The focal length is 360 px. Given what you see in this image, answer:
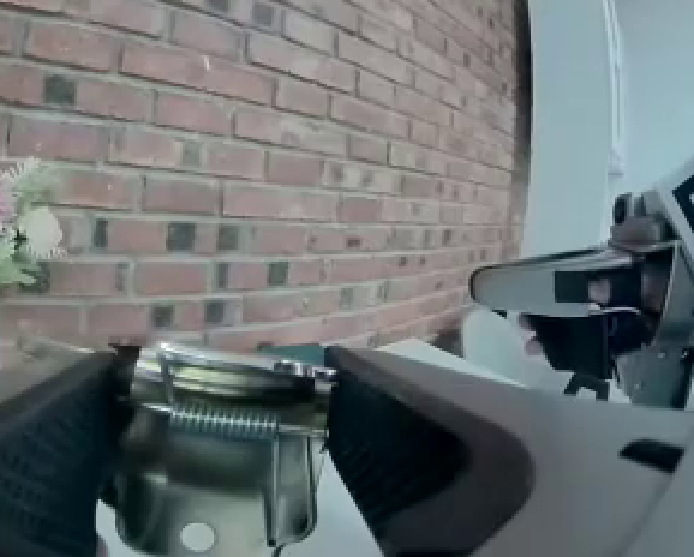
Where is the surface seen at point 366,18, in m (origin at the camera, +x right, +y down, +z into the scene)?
(0.071, -0.511, 0.631)

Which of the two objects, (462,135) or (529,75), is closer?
(462,135)

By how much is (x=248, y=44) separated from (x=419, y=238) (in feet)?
2.040

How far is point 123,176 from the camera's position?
39.3 cm

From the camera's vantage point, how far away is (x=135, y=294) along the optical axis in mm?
457

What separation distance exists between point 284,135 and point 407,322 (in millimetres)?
609

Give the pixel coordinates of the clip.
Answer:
(212, 469)

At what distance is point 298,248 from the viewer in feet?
2.145

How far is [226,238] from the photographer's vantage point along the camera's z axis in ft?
1.768

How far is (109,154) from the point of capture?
1.213 feet

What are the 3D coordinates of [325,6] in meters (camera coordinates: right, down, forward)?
(-0.009, -0.485, 0.550)

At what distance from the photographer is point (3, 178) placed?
205mm

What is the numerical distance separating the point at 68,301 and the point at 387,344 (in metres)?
0.686

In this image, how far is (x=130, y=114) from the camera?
37.2 centimetres

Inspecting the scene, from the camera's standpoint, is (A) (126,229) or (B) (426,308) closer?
(A) (126,229)

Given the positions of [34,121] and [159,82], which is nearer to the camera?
[34,121]

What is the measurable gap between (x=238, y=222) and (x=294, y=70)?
0.899ft

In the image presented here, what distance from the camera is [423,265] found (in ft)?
3.228
